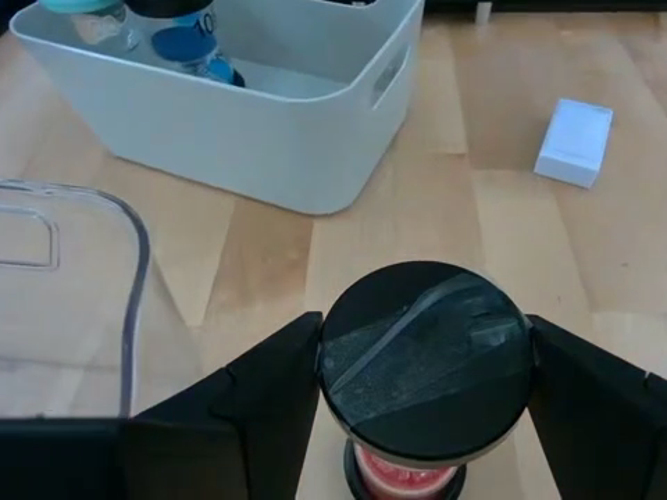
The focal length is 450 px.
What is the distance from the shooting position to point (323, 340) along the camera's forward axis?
0.327ft

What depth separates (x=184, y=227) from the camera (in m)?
0.27

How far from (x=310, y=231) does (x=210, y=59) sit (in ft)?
0.35

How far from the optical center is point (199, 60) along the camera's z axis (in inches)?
9.56

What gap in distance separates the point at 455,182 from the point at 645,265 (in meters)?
0.11

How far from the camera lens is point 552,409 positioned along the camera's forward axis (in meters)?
0.08

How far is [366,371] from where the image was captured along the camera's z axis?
0.09 metres

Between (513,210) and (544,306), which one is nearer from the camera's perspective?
(544,306)

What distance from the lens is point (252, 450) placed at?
6.4 centimetres

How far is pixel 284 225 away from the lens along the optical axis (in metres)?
0.26

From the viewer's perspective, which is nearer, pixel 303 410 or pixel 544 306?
pixel 303 410

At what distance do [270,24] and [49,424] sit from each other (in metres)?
0.34

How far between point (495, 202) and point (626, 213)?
0.07 meters

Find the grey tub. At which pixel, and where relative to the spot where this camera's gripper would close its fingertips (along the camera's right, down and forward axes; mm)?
(228, 103), offset (-68, -86, 101)

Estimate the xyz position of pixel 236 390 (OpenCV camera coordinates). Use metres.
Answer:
(-0.014, 0.021, 0.068)

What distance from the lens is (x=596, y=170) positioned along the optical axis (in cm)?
24.4

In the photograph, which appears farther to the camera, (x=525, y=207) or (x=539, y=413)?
(x=525, y=207)

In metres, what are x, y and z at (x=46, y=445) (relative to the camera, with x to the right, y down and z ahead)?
(-0.022, 0.015, 0.037)

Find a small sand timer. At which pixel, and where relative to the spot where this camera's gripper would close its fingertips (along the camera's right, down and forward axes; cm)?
(424, 374), offset (-0.2, 0.5, -1.8)
